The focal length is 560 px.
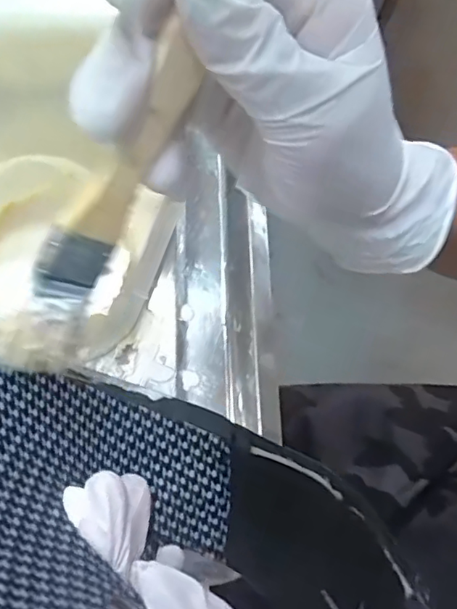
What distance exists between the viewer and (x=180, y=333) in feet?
1.10

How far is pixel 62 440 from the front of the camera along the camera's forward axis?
191 millimetres

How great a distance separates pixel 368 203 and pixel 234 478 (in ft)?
0.40

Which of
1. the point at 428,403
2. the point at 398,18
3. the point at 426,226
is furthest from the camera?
the point at 398,18

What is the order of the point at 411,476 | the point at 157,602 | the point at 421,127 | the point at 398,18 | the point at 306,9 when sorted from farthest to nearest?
the point at 421,127, the point at 398,18, the point at 411,476, the point at 157,602, the point at 306,9

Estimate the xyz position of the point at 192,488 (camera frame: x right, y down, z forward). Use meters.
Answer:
(-0.015, 0.074, 0.231)

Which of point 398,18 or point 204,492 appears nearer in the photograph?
point 204,492

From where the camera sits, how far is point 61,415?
0.20 metres

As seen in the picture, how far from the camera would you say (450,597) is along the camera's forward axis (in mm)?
350

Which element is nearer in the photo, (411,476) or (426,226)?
(426,226)

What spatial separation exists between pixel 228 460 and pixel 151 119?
14.2 centimetres

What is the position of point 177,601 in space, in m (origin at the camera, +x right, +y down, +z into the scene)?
(-0.016, 0.093, 0.180)

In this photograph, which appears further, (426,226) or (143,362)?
(143,362)

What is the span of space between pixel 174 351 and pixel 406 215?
0.551 feet

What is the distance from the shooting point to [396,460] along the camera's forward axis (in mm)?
428

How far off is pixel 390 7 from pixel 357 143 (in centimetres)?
128.3

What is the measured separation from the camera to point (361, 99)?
6.30 inches

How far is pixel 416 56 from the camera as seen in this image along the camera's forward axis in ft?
4.47

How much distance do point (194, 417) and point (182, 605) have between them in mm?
72

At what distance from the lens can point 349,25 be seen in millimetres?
156

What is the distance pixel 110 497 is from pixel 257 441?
7.0cm

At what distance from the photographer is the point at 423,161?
20.8 centimetres

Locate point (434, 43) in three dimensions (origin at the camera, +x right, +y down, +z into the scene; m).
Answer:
(0.490, -0.625, 1.339)
